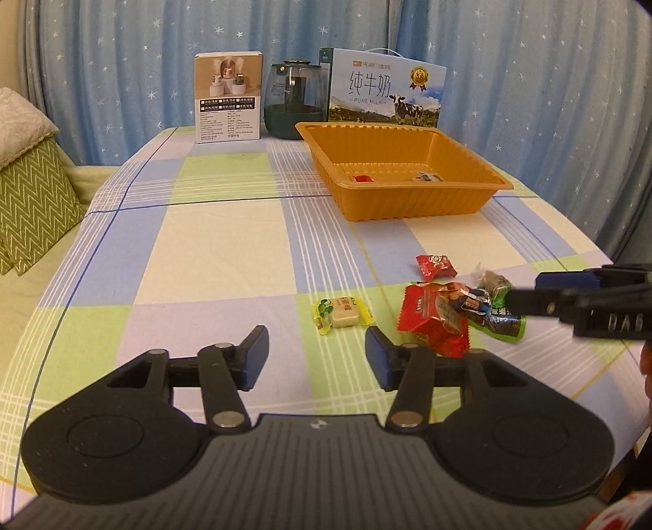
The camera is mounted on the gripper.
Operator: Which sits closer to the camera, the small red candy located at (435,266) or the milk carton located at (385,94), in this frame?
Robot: The nearer one is the small red candy.
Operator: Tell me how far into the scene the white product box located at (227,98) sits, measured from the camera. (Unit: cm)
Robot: 52.1 cm from the camera.
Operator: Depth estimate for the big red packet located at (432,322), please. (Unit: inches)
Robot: 7.8 in.
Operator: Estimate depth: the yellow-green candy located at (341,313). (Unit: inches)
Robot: It's 9.1 in away.
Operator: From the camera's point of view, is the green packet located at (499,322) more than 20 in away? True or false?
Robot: false
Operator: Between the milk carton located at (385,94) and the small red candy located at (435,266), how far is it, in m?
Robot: Somewhere around 0.471 m.
